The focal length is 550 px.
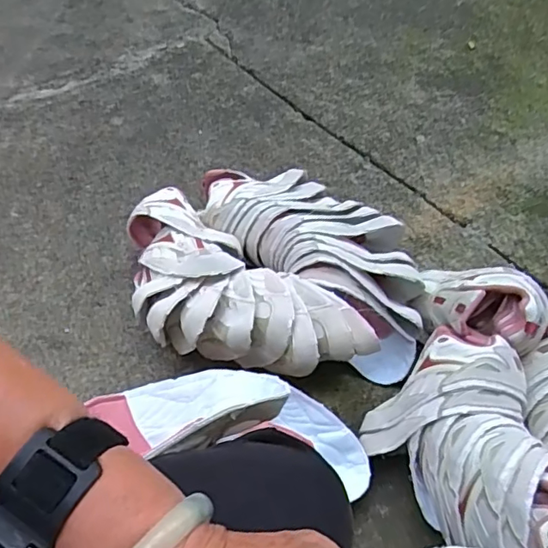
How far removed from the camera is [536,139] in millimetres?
1302

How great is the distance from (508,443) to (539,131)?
0.95 metres

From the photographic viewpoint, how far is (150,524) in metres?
0.24

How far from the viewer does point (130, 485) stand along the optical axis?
249 millimetres

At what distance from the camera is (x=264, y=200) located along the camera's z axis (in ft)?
3.21

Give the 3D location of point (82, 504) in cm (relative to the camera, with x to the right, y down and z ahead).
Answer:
(-8.4, 10.1, 23.9)

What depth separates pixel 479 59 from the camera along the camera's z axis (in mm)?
1573

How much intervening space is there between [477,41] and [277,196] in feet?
3.40

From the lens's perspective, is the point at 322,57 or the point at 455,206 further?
the point at 322,57

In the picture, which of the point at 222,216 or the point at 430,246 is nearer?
the point at 222,216

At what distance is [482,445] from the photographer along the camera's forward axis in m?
0.64

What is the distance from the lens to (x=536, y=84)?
4.811 ft

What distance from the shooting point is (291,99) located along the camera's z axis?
4.754ft

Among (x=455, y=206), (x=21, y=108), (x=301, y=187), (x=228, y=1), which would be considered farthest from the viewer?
(x=228, y=1)

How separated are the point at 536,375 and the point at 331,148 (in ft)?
2.39

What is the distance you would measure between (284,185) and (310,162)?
9.71 inches

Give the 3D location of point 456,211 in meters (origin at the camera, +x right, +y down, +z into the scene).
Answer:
(0.381, -0.130, 1.141)

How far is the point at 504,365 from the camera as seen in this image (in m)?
0.69

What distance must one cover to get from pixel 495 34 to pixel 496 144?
580mm

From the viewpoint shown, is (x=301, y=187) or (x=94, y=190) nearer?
(x=301, y=187)

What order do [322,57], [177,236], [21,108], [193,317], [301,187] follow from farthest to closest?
1. [322,57]
2. [21,108]
3. [301,187]
4. [177,236]
5. [193,317]

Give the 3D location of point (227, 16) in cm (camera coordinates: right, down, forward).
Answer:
(-14.8, -81.5, 173.0)

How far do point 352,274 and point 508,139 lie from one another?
71.2 cm
